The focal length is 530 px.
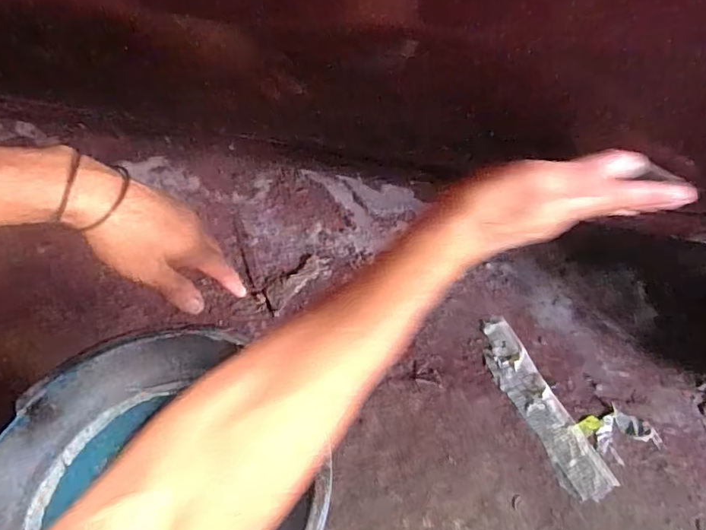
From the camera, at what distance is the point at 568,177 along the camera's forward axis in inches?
12.54

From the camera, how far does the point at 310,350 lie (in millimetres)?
308

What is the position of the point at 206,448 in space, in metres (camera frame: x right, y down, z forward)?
(-0.076, 0.095, 0.279)

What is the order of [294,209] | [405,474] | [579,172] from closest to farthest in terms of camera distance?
[579,172], [405,474], [294,209]

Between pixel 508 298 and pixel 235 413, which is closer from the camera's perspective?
pixel 235 413

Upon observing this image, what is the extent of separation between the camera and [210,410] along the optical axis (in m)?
0.294

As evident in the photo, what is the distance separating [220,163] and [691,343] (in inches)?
30.11

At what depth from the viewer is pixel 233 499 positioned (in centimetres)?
26.6

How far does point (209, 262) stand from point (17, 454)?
0.684 feet

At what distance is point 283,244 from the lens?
0.812m

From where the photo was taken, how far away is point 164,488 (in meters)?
0.268

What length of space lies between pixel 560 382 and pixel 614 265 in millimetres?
204

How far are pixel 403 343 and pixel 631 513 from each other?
0.451m

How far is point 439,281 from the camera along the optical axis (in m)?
0.328

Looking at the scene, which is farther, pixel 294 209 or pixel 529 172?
pixel 294 209

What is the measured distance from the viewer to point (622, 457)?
61.3cm

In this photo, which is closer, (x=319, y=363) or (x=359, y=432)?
(x=319, y=363)

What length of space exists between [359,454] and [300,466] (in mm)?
382

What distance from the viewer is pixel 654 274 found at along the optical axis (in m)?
0.728

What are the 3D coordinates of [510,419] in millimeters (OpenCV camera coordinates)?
(199, 195, 650)

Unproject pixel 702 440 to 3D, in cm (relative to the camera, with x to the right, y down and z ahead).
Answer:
(43.0, 21.6, 61.5)

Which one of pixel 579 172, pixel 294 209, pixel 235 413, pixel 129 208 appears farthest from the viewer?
pixel 294 209

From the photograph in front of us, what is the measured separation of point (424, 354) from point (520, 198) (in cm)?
41.7
